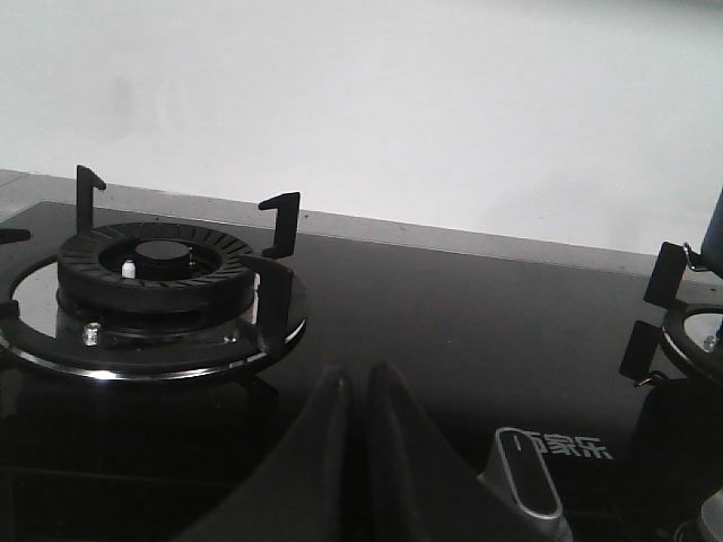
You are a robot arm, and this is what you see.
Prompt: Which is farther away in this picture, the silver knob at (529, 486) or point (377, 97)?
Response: Point (377, 97) is the more distant one.

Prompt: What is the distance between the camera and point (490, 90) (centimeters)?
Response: It's 56.7 centimeters away.

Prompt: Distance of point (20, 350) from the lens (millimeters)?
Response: 276 millimeters from the camera.

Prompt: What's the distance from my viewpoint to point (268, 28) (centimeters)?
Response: 54.0 centimeters.

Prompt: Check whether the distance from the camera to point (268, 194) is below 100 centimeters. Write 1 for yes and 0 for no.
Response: 1

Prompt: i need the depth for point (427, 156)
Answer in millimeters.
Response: It's about 586 millimeters away.

